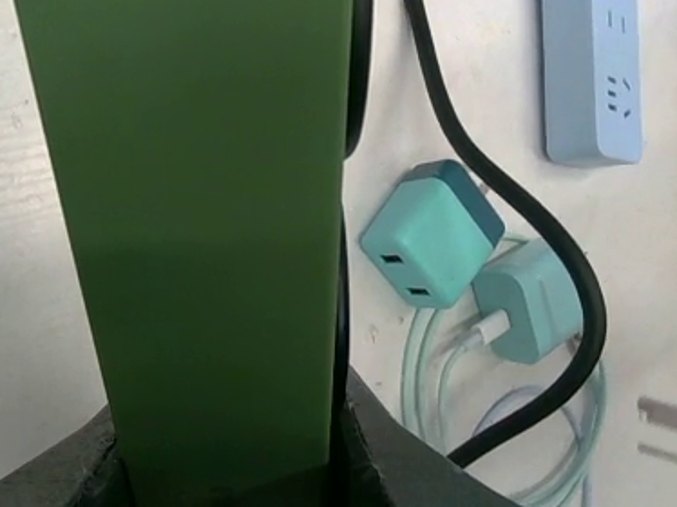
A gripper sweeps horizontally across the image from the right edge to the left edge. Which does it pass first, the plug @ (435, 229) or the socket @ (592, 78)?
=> the socket
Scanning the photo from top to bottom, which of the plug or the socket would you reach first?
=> the socket
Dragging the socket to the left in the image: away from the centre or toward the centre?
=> toward the centre
